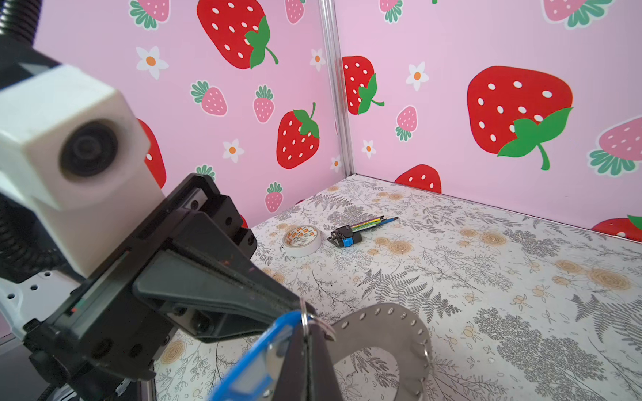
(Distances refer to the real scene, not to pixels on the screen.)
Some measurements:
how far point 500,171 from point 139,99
Approximately 836 millimeters.
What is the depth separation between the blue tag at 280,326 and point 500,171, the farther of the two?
Approximately 481 millimeters.
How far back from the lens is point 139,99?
Approximately 541 millimeters.
